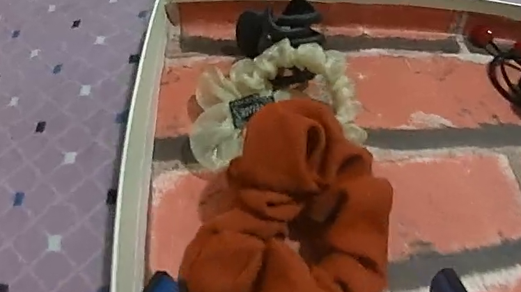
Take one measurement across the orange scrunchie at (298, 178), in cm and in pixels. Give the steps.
True size: about 6.9 cm
Opposite edges: (232, 191), (387, 267)
Apparent size = sqrt((387 - 232)^2 + (267 - 191)^2) = 173 px
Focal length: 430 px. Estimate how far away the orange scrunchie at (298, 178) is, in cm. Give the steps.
Distance from the camera = focal length * true size / apparent size = 430 * 6.9 / 173 = 17.2 cm
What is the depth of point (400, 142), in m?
0.230
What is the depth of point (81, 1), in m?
0.290
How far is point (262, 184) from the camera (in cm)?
16.1
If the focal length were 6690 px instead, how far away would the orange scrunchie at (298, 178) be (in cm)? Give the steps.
Distance from the camera = focal length * true size / apparent size = 6690 * 6.9 / 173 = 266.8 cm
